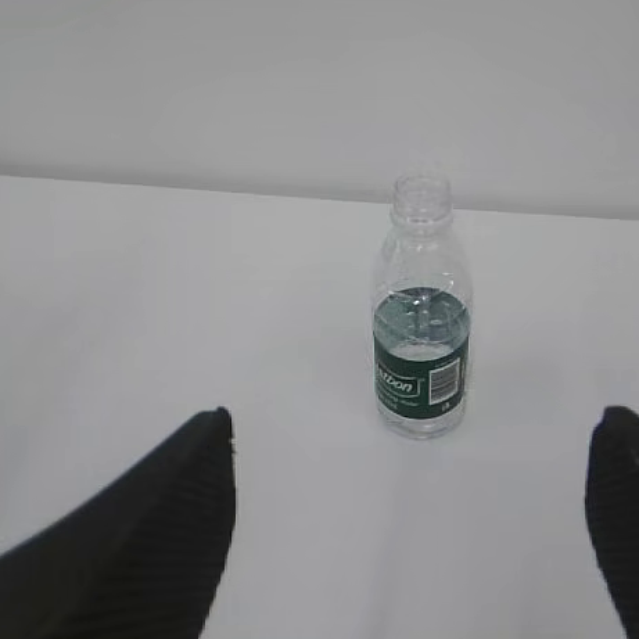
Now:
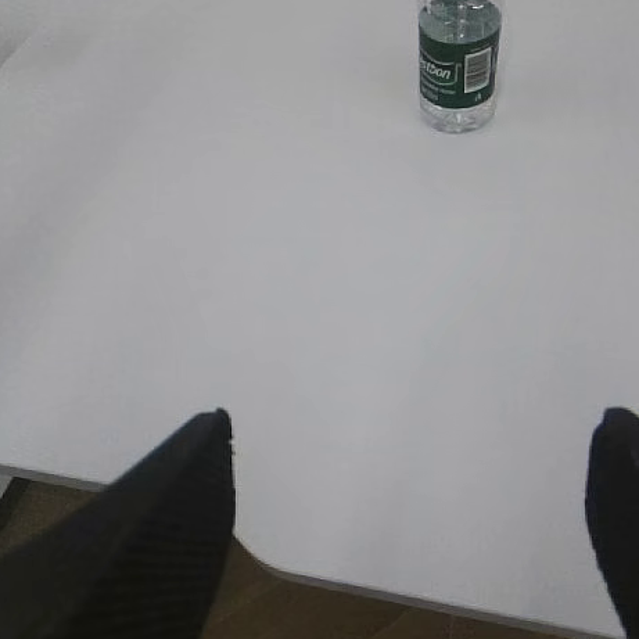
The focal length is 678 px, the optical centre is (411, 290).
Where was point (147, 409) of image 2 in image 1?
out of view
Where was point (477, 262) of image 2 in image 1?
out of view
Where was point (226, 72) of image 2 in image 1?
[151, 357]
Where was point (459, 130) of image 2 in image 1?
[426, 437]
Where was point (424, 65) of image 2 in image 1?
[381, 374]
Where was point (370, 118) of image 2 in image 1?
[319, 419]
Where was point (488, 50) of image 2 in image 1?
[456, 362]
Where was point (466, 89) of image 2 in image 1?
[431, 401]
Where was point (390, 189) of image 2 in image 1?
[340, 530]
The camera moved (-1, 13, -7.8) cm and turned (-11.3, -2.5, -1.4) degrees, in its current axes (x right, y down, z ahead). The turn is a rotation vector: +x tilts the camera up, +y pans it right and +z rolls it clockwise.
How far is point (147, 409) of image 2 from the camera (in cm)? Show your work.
Match in image 1: out of view, so can't triangulate
Depth ≈ 38.5 cm
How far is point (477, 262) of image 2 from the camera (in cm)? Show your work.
Match in image 1: out of view, so can't triangulate
Depth ≈ 44.5 cm
